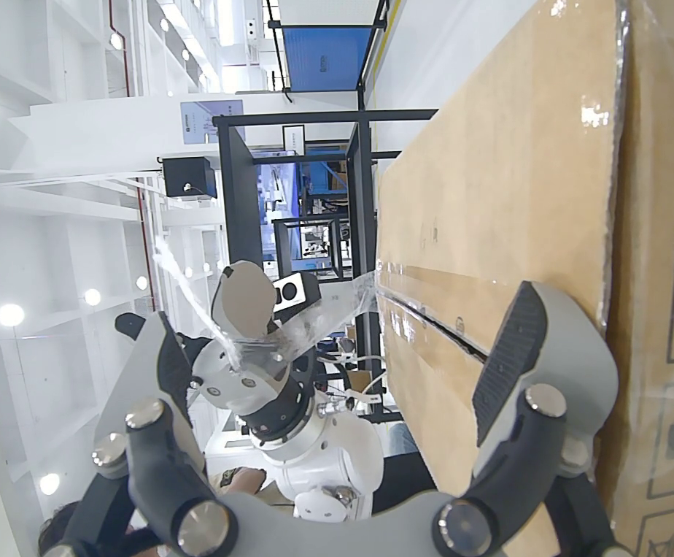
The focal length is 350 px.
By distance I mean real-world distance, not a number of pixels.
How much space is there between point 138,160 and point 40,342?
1.92 m

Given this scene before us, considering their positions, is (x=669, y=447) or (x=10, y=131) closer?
(x=669, y=447)

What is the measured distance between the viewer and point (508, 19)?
4.558ft

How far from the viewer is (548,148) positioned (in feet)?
0.31

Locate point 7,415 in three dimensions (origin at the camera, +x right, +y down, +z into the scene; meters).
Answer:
(-2.706, 1.137, 2.893)

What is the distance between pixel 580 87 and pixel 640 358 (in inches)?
2.66

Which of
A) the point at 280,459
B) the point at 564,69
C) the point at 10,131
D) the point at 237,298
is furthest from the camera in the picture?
the point at 10,131

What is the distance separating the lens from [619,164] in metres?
0.07

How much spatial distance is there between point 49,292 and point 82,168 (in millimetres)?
1240

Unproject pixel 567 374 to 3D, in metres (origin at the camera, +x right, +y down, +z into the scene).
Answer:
(0.053, 0.023, 0.078)

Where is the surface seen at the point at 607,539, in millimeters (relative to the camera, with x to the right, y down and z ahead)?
(49, 48, 59)

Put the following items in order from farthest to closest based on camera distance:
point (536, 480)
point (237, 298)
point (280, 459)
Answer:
point (280, 459) → point (237, 298) → point (536, 480)

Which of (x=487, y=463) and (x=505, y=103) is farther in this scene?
(x=505, y=103)

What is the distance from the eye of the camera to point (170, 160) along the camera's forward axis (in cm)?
370.1

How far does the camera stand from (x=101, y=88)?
12.870ft

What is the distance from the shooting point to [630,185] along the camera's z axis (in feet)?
0.23

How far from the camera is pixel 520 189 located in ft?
0.36

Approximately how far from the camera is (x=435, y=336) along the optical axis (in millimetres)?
201

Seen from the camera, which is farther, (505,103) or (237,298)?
(237,298)

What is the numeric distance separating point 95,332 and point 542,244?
4.83 meters

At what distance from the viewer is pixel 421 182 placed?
0.701 ft

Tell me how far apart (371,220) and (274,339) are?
645mm

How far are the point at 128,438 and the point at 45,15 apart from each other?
4775mm
